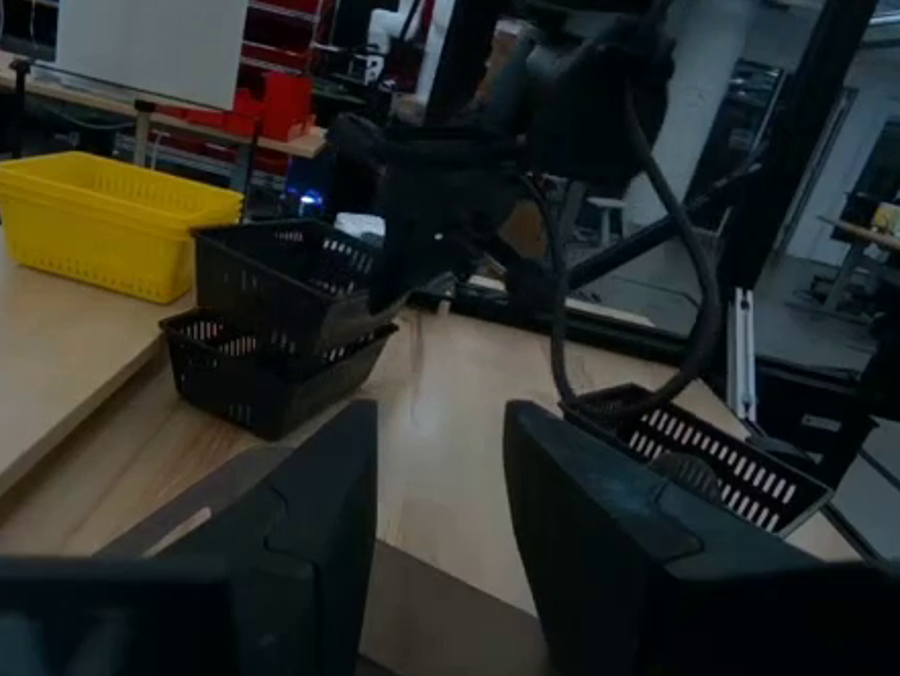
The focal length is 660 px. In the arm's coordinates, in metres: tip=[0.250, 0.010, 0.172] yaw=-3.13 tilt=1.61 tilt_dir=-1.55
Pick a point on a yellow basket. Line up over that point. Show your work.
Yellow basket: at (103, 215)
Where the gripper would land: below the picture
Error right in the picture ≈ -0.202 m
Error up in the picture ≈ 0.363 m
Picture right, in the arm's axes = (cos(yaw), sin(yaw)) = (cos(-3.13), sin(-3.13)) = (-1.000, -0.012)
Picture up, in the arm's axes = (-sin(yaw), cos(yaw)) = (0.012, -1.000)
Move = error right × picture right + error up × picture up = -0.202 × (-1.000, -0.012) + 0.363 × (0.012, -1.000) = (0.206, -0.361) m
New position = tip + move = (0.250, 0.010) + (0.206, -0.361) = (0.456, -0.351) m
Length of the move = √(0.206² + (-0.361)²) = 0.416 m
Lined up to begin with (within 0.02 m)? 0.416 ≥ 0.02, so no
